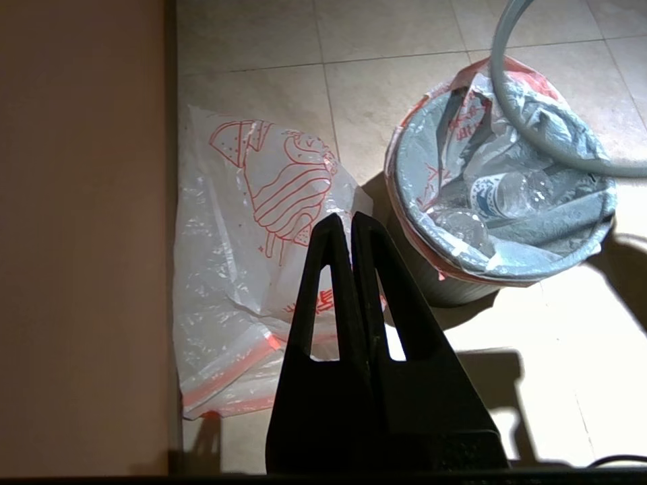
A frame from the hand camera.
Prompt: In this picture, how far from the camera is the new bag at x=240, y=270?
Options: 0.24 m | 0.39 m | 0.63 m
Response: 0.63 m

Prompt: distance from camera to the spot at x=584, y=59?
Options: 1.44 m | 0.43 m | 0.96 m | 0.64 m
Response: 0.96 m

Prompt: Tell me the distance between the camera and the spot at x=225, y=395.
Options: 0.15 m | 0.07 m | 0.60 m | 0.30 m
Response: 0.60 m

